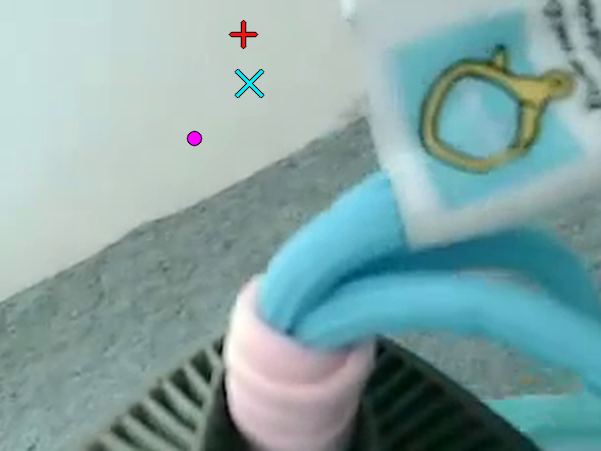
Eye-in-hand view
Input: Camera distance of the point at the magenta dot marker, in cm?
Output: 47.8 centimeters
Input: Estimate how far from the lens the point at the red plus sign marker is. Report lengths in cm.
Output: 45.0 centimeters
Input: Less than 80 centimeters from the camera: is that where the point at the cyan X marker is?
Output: yes
